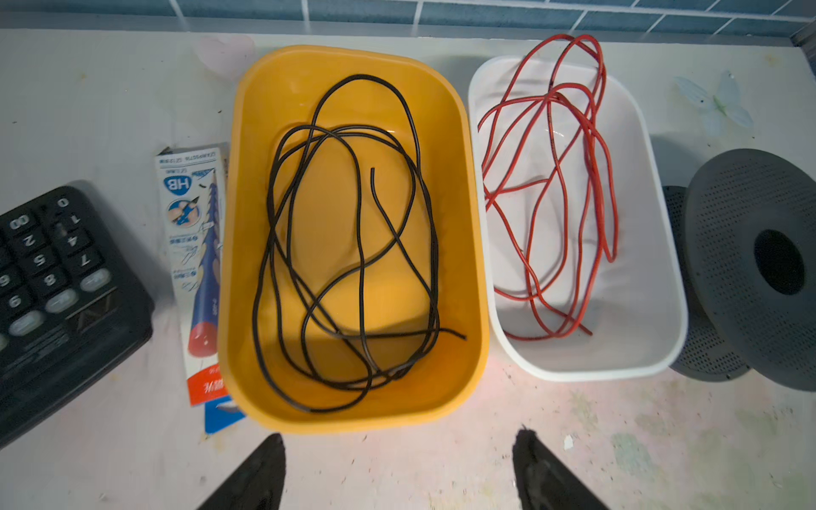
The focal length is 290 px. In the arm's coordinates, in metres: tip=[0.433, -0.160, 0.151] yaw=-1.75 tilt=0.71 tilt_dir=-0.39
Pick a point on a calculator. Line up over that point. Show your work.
Calculator: pixel (75, 300)
Spot straight below the gripper: (360, 388)
Error right in the picture ≈ -0.193 m
Error up in the picture ≈ 0.060 m
Picture right, in the arm's axes = (cos(yaw), sin(yaw)) = (cos(-1.75), sin(-1.75)) = (-0.178, -0.984)
Picture up, in the arm's axes = (-sin(yaw), cos(yaw)) = (0.984, -0.178)
Move = error right × picture right + error up × picture up = -0.193 × (-0.178, -0.984) + 0.060 × (0.984, -0.178) = (0.093, 0.179) m
New position = tip + move = (0.433, -0.160) + (0.093, 0.179) = (0.526, 0.019) m
Distance to move = √(0.093² + 0.179²) = 0.202 m
Lined up to begin with (within 0.02 m)? 0.202 ≥ 0.02, so no
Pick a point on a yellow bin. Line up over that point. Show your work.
Yellow bin: pixel (284, 86)
Spot straight below the gripper: (360, 388)
Error right in the picture ≈ -0.069 m
Error up in the picture ≈ 0.220 m
Picture right, in the arm's axes = (cos(yaw), sin(yaw)) = (cos(-1.75), sin(-1.75)) = (-0.178, -0.984)
Picture up, in the arm's axes = (-sin(yaw), cos(yaw)) = (0.984, -0.178)
Move = error right × picture right + error up × picture up = -0.069 × (-0.178, -0.984) + 0.220 × (0.984, -0.178) = (0.229, 0.029) m
New position = tip + move = (0.433, -0.160) + (0.229, 0.029) = (0.662, -0.131) m
Distance to move = √(0.229² + 0.029²) = 0.231 m
Lined up to begin with (within 0.02 m)? 0.231 ≥ 0.02, so no
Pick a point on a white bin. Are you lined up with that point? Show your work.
White bin: pixel (636, 317)
Spot straight below the gripper: (360, 388)
Error right in the picture ≈ 0.234 m
Error up in the picture ≈ 0.054 m
Picture right, in the arm's axes = (cos(yaw), sin(yaw)) = (cos(-1.75), sin(-1.75)) = (-0.178, -0.984)
Picture up, in the arm's axes = (-sin(yaw), cos(yaw)) = (0.984, -0.178)
Move = error right × picture right + error up × picture up = 0.234 × (-0.178, -0.984) + 0.054 × (0.984, -0.178) = (0.011, -0.240) m
New position = tip + move = (0.433, -0.160) + (0.011, -0.240) = (0.444, -0.400) m
Distance to move = √(0.011² + (-0.240)²) = 0.240 m
Lined up (within 0.02 m)? 0.240 ≥ 0.02, so no
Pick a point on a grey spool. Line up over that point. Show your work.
Grey spool: pixel (735, 200)
Spot straight below the gripper: (360, 388)
Error right in the picture ≈ 0.318 m
Error up in the picture ≈ 0.148 m
Picture right, in the arm's axes = (cos(yaw), sin(yaw)) = (cos(-1.75), sin(-1.75)) = (-0.178, -0.984)
Picture up, in the arm's axes = (-sin(yaw), cos(yaw)) = (0.984, -0.178)
Move = error right × picture right + error up × picture up = 0.318 × (-0.178, -0.984) + 0.148 × (0.984, -0.178) = (0.089, -0.339) m
New position = tip + move = (0.433, -0.160) + (0.089, -0.339) = (0.522, -0.499) m
Distance to move = √(0.089² + (-0.339)²) = 0.350 m
Lined up to begin with (within 0.02 m)? 0.350 ≥ 0.02, so no
